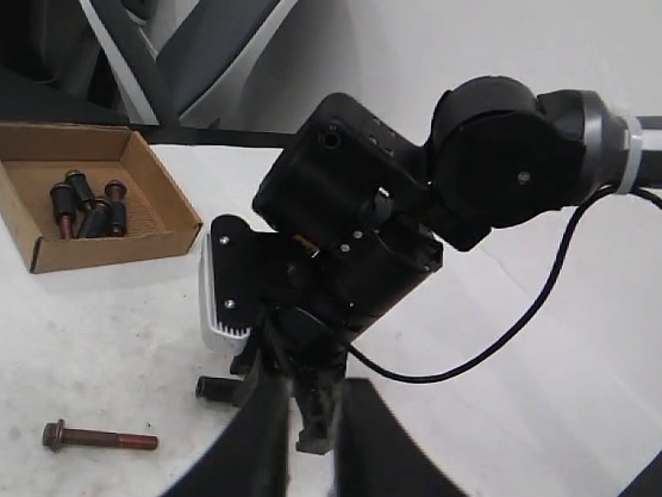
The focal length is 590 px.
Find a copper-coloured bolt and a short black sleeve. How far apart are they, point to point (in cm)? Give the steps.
Copper-coloured bolt: at (100, 440), depth ≈ 39.4 cm
Short black sleeve: at (213, 389), depth ≈ 45.9 cm
Difference across the image ≈ 6.7 cm
Depth difference = 45.9 − 39.4 = 6.5 cm
Distance = √(difference across the image² + depth difference²) = √(6.7² + 6.5²) = 9.3 cm
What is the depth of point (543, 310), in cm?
83.1
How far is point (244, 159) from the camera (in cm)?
77.6
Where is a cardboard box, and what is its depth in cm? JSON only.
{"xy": [107, 248], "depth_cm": 50.9}
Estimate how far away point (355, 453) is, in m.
0.09
